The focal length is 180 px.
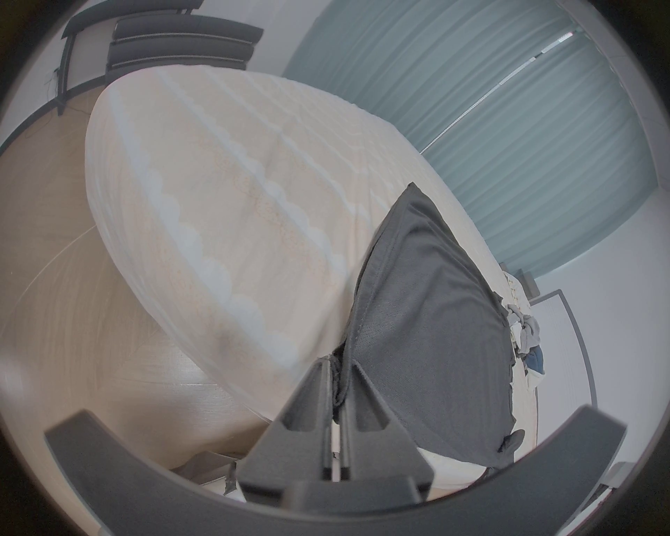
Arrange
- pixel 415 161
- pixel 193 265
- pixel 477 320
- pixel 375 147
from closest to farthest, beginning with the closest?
pixel 193 265 → pixel 477 320 → pixel 375 147 → pixel 415 161

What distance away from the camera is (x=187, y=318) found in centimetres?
9.2

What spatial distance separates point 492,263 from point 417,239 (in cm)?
106.2

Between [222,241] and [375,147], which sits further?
[375,147]

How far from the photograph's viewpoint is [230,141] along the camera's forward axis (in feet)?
0.43

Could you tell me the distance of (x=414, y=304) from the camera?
7.00 inches

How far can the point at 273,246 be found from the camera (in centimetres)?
11.6

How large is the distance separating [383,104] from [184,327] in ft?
6.18

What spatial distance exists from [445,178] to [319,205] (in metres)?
1.65

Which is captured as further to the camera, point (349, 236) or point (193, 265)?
point (349, 236)

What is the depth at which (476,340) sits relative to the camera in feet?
0.81

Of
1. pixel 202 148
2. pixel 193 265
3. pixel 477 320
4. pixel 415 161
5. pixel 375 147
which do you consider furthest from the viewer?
pixel 415 161

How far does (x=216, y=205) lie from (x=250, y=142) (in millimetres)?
90

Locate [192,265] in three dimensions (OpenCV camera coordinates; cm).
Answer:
(-8.1, -0.2, 8.8)

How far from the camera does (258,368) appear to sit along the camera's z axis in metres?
0.10

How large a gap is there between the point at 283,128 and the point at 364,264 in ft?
0.66

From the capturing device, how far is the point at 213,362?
0.328 ft

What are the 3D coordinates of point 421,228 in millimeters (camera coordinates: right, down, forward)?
(136, -61, 261)

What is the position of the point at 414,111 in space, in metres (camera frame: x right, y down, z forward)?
(0.663, -1.280, 1.111)

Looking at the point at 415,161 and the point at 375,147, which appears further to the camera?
the point at 415,161

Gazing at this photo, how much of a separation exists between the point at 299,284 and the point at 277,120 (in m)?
0.23

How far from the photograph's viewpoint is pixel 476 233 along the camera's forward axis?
87.3 centimetres

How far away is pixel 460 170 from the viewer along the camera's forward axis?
1.19 meters
